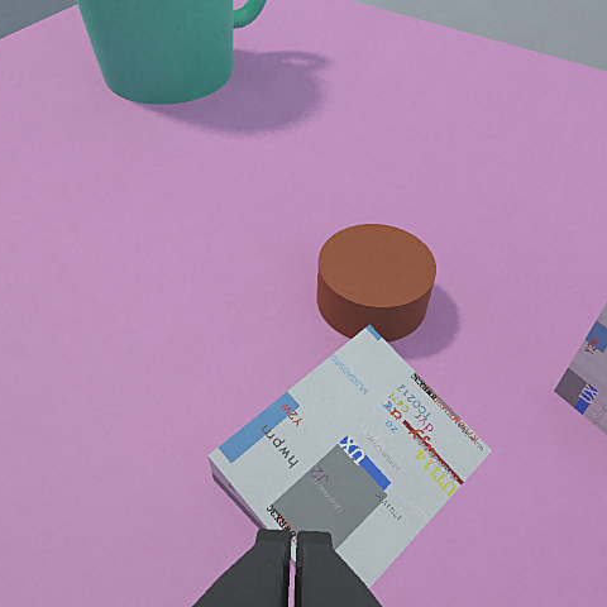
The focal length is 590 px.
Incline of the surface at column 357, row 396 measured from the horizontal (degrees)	16
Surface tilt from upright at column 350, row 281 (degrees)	90
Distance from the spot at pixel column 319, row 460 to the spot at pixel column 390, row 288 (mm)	66
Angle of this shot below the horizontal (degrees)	49
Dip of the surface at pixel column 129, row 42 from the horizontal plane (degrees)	86
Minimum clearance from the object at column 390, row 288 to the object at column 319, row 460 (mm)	4
